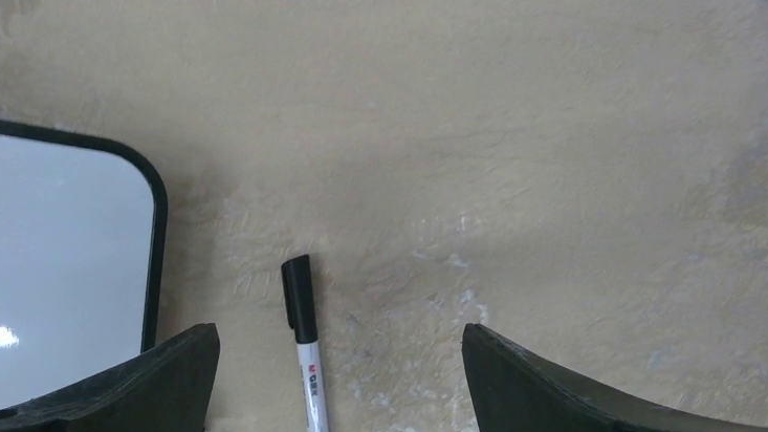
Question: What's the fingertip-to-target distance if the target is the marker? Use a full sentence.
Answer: The gap from the gripper tips to the marker is around 7.0 cm.

